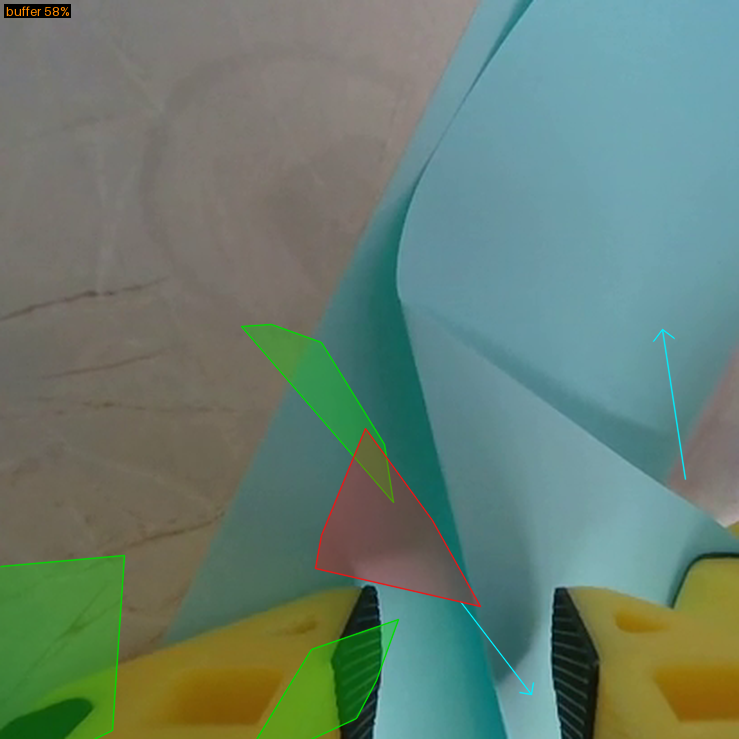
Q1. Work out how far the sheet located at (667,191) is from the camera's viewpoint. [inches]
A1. 5

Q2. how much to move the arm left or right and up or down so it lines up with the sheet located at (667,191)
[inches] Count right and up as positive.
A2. 1, 2

